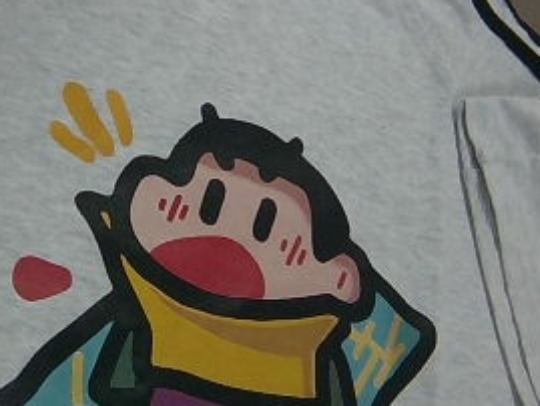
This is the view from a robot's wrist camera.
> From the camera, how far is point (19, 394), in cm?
~32.3 centimeters.
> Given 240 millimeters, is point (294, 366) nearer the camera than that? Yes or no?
No.
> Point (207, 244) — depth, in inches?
~15.2 inches.
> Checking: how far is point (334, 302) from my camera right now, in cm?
~42.6 centimeters.
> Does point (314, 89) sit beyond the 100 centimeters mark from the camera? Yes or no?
No.
